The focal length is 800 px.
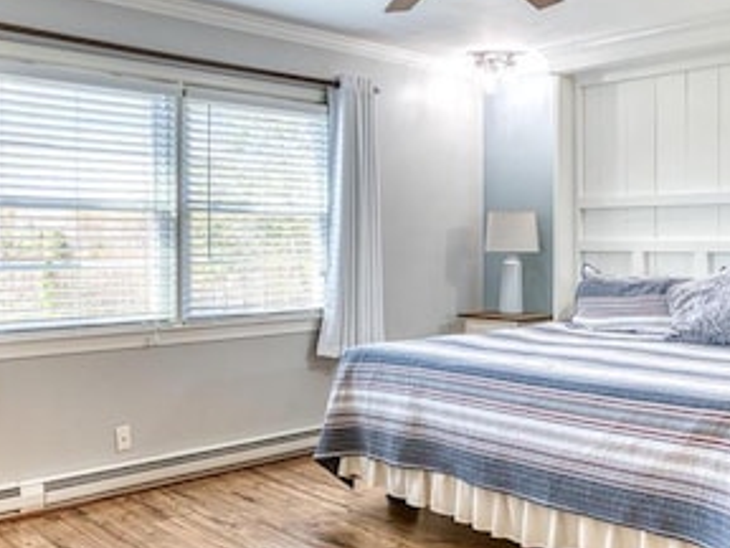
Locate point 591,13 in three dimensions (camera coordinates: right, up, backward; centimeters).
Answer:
(124, 142, -429)

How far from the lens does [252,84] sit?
4.48 m

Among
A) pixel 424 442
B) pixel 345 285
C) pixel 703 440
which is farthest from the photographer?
pixel 345 285

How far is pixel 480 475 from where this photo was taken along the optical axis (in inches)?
119

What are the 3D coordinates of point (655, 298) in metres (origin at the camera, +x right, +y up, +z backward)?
(1.54, -0.13, -4.19)

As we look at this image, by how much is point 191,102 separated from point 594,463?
2803mm

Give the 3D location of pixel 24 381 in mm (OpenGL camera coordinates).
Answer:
(-1577, -496, -3736)

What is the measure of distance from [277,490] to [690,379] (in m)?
2.16

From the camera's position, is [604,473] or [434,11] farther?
[434,11]

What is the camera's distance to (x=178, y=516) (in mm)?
3667

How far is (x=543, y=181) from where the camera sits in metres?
5.40

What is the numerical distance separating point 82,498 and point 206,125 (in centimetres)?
200

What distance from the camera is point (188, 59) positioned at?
418 centimetres

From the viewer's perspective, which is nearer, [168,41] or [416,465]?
[416,465]

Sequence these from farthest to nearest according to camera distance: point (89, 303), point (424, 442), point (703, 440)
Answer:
point (89, 303) → point (424, 442) → point (703, 440)

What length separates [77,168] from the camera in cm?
387

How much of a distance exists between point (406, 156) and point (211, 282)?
1663 millimetres

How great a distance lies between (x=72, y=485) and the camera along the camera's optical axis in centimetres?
386

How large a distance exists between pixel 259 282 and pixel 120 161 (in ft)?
3.45

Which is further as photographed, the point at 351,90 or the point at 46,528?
the point at 351,90

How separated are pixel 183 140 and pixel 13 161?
868 millimetres

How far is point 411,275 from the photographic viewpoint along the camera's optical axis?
534 centimetres

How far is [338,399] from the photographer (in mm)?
3608
